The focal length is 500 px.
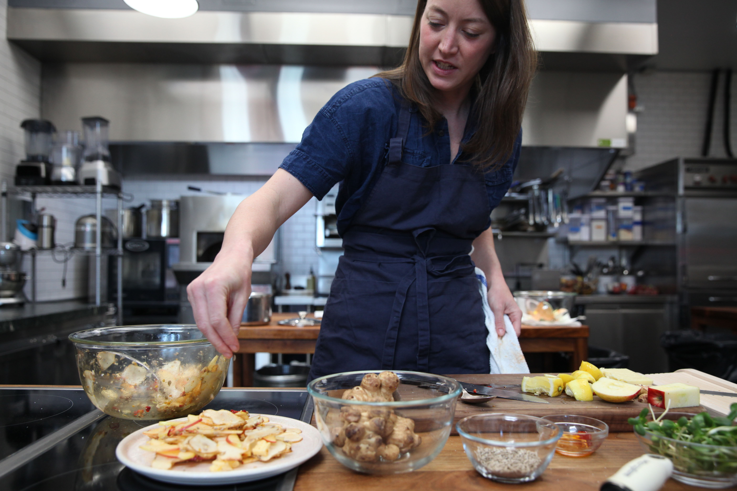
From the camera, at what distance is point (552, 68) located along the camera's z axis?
161 inches

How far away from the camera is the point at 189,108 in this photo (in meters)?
3.99

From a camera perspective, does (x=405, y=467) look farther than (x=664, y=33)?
No

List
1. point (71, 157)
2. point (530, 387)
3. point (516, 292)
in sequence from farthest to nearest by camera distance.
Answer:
point (71, 157) > point (516, 292) > point (530, 387)

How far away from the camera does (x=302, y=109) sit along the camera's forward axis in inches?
158

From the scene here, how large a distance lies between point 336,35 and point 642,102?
3760 millimetres

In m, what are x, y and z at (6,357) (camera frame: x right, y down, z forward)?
(-1.59, 0.49, 2.20)

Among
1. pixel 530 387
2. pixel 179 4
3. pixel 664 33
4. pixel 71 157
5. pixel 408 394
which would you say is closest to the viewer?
pixel 408 394

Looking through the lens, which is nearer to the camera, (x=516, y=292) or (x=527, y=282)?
(x=516, y=292)

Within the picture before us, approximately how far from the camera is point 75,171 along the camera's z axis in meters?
3.45

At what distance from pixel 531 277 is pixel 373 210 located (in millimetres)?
3701

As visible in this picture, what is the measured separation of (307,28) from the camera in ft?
12.1

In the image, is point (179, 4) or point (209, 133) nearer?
point (179, 4)

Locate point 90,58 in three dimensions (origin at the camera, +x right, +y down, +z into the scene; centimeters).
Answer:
(-218, -147, 394)

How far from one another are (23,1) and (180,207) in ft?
5.93

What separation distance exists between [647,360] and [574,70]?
2.60m

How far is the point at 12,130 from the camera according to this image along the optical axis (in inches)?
138

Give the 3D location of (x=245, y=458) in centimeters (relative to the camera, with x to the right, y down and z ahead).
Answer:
(-15, 26, 62)

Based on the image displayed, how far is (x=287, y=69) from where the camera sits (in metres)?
4.05

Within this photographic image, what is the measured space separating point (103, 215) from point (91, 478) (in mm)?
4443

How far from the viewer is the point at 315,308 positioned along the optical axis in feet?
14.3

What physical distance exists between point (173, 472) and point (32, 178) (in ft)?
11.2

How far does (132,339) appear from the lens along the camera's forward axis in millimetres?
993
